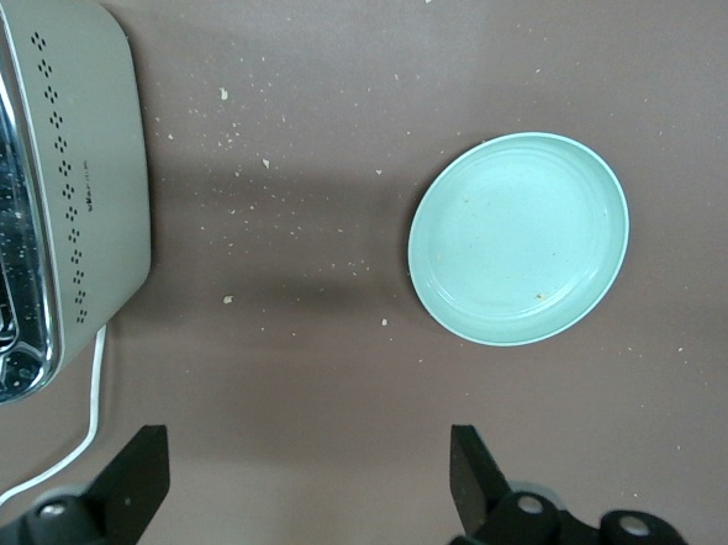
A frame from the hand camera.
Query: Along the tool's pointing axis, how far past the tip is the mint-green plate at (518, 239)? Tell me briefly.
Result: 284 mm from the fingertips.
Query: Please report the left/right offset of the mint-green plate at (518, 239) from the gripper. Tell me briefly.
Result: I'd say 174 mm to the right.
Query: How far in front of the end effector tip, along its axis, is the toaster at (47, 218)? Tell me briefly.
Result: Close to 93 mm.
Query: What would it take, sideways and vertically, for the arm to point at the toaster at (47, 218)? Tell me briefly.
Result: About 145 mm to the left and 73 mm up.
